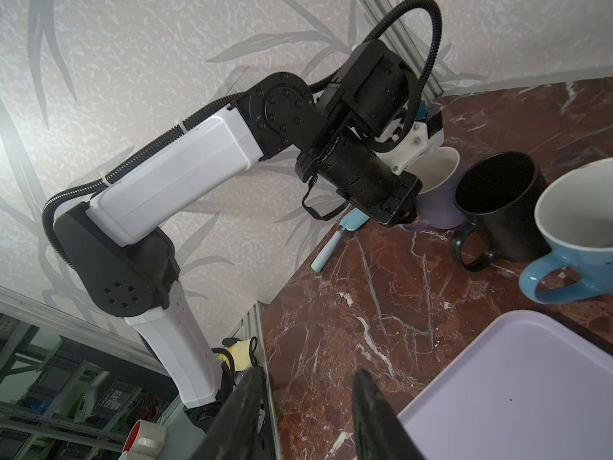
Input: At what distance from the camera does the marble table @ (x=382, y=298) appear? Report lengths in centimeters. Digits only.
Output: 44.0
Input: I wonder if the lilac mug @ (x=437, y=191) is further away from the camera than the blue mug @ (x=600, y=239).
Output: Yes.
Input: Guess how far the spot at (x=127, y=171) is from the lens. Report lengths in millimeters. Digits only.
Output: 249
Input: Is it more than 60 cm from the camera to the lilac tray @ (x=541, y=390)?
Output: No.
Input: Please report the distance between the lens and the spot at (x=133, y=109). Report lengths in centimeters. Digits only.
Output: 54.6
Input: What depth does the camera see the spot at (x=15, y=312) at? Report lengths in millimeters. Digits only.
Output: 587
